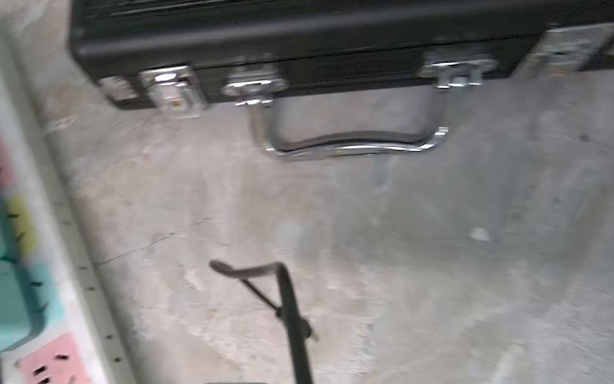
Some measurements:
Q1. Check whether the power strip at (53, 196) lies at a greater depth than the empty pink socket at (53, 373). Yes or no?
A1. Yes

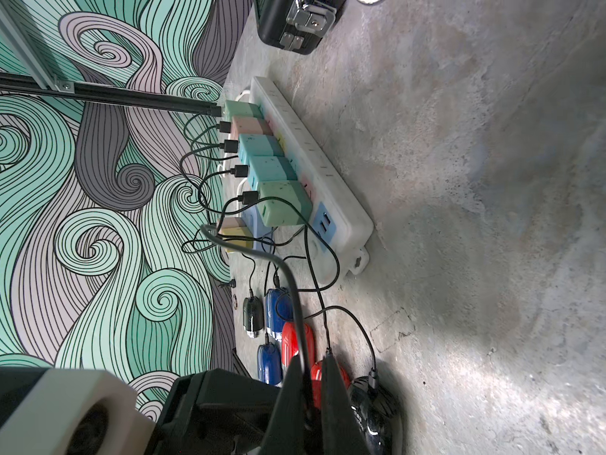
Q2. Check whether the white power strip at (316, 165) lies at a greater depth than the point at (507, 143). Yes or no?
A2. Yes

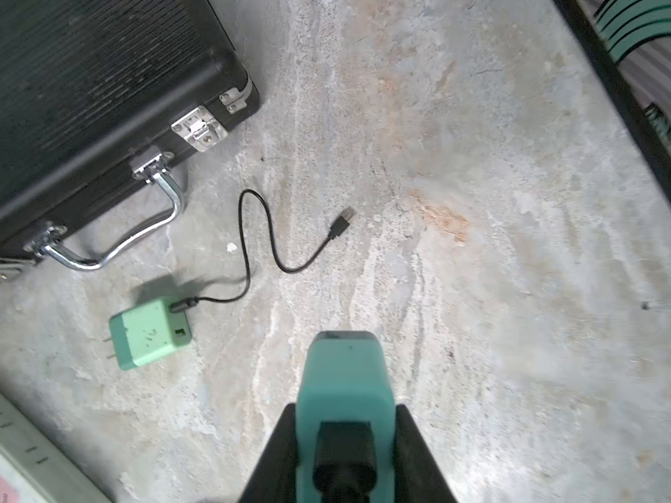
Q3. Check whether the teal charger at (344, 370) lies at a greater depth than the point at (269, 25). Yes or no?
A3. No

